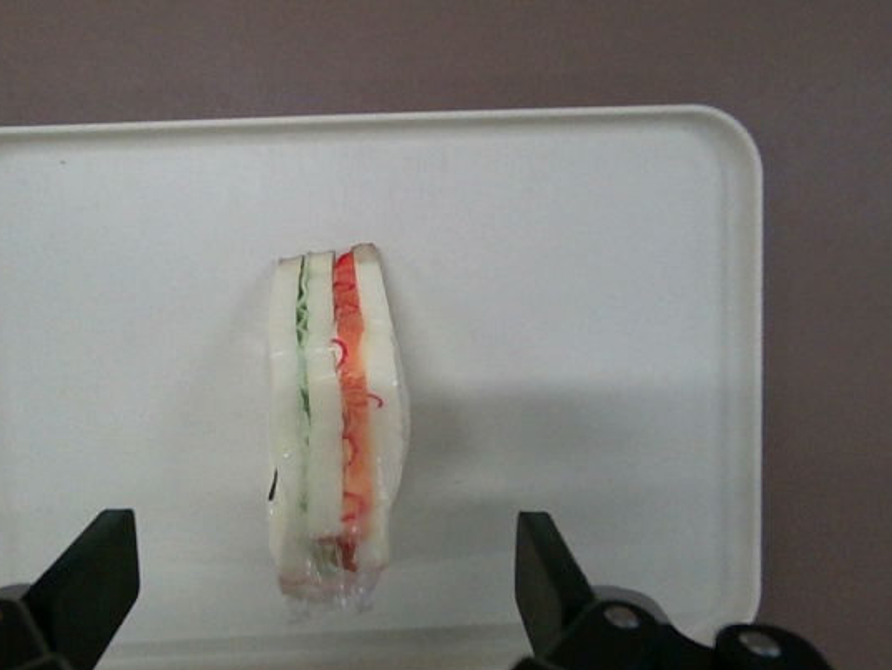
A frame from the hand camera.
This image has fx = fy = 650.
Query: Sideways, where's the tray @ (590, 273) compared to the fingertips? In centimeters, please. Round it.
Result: right 11
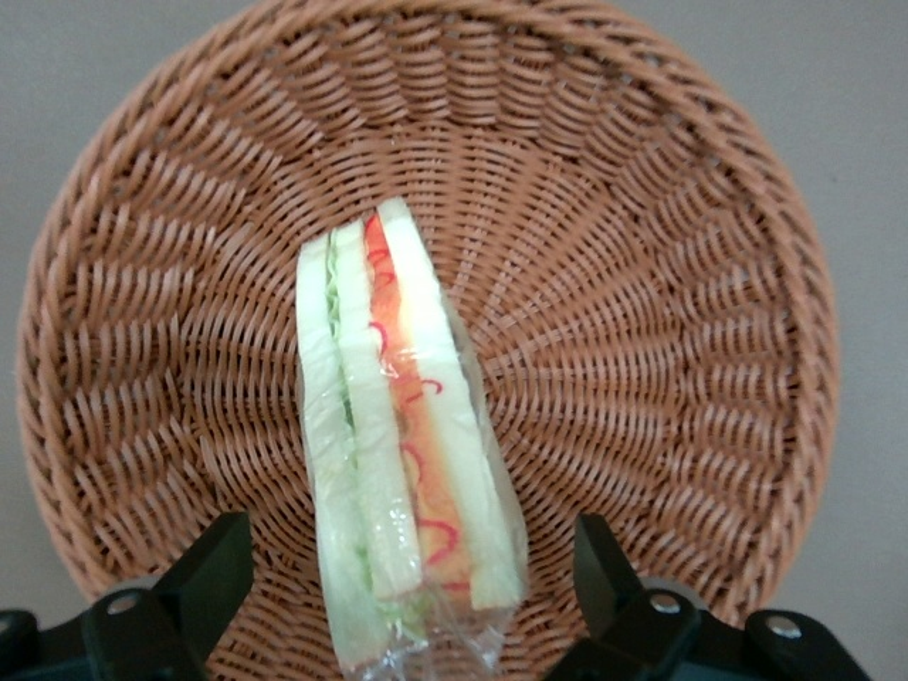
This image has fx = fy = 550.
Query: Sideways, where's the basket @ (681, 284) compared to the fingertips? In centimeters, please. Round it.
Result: right 11
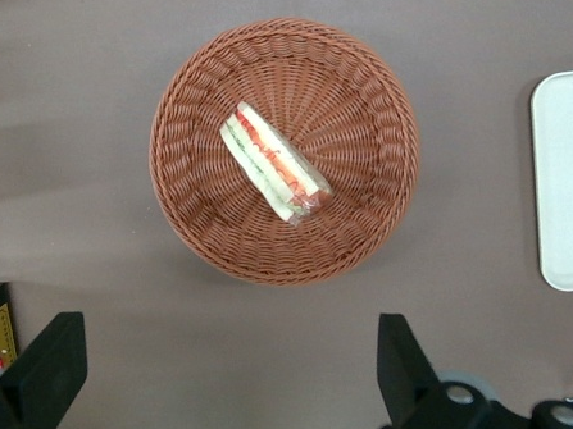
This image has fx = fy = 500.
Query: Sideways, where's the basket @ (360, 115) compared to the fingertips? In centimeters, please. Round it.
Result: right 12
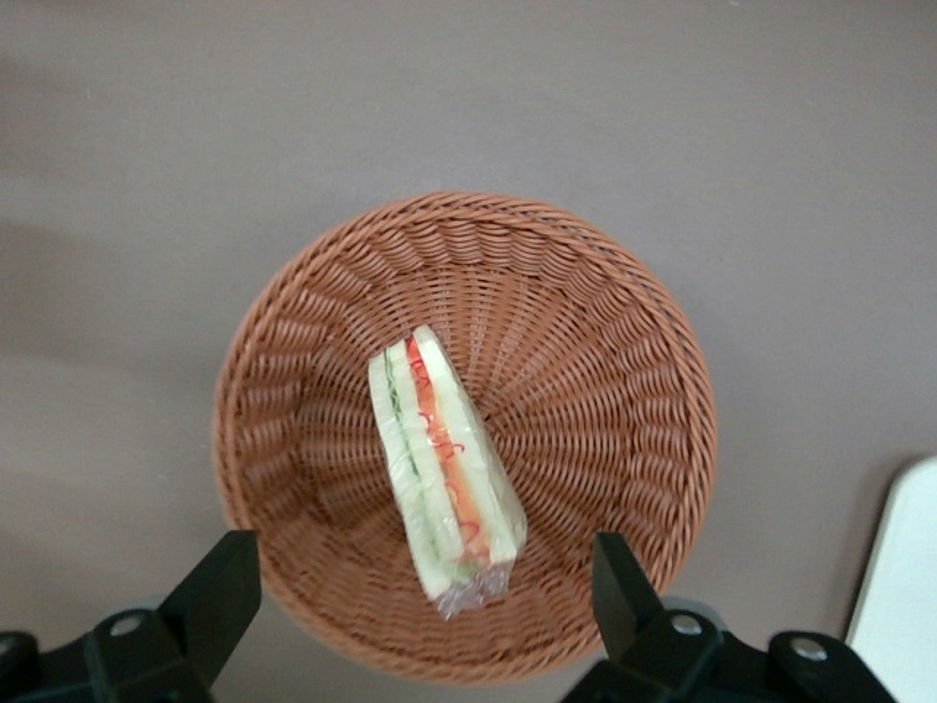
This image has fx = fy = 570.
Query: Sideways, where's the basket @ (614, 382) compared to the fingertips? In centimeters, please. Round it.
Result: right 10
